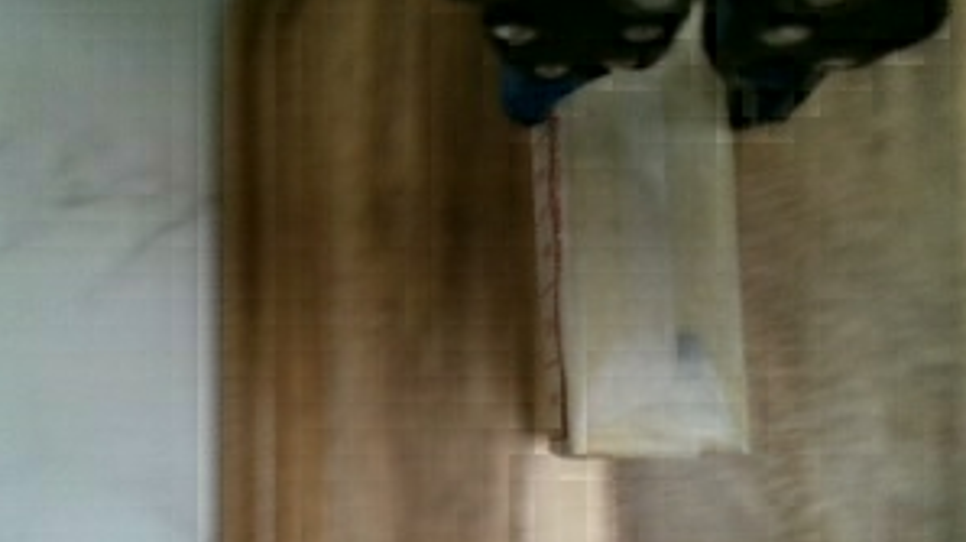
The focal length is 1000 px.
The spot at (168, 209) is 0.0cm above the work surface.
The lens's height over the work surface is 23.8cm.
